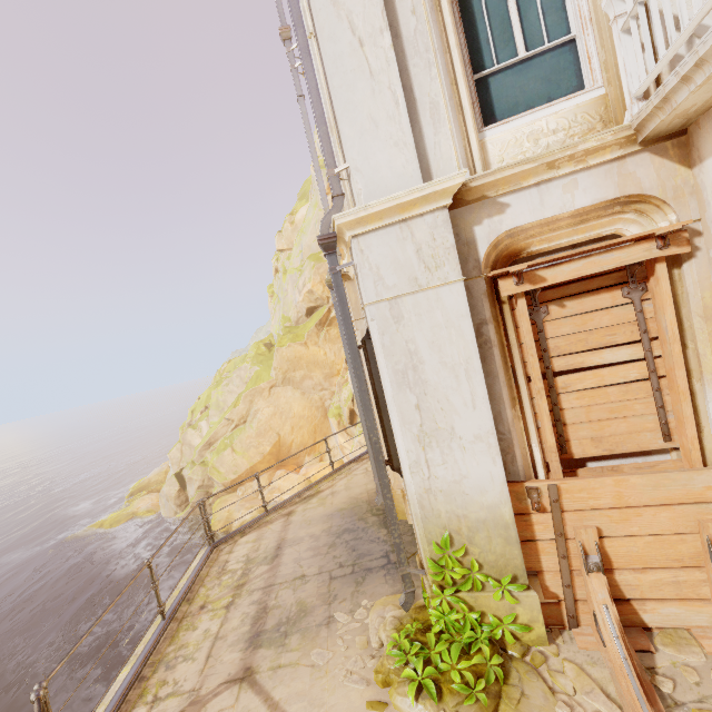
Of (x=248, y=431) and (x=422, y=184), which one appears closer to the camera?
(x=422, y=184)

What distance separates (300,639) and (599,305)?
5.17m

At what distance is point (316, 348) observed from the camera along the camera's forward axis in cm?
2759

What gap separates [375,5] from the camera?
3525 millimetres

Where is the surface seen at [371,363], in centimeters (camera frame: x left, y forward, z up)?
(-18, 420, -9)

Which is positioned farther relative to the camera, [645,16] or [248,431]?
[248,431]

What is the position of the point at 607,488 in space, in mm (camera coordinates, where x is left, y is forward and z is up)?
(-2472, 3492, -1304)

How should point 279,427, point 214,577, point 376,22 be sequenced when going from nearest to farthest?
point 376,22
point 214,577
point 279,427

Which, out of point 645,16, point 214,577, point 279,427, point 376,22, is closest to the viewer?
point 645,16

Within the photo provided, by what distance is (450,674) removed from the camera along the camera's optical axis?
3.37 metres

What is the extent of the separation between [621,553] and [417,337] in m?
2.93

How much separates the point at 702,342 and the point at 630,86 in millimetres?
2322

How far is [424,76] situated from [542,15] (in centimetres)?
137

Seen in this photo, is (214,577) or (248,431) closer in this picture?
(214,577)

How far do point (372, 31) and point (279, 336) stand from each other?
27246mm

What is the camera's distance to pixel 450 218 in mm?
3664

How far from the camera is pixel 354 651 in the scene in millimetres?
4082

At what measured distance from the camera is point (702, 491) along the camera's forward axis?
10.7 ft

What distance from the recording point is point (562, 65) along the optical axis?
3.62 metres

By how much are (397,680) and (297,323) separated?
26927mm

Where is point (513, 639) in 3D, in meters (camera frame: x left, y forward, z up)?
(-1.61, 3.64, -2.90)

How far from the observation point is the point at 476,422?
3.59m

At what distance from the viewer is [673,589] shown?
11.3 feet
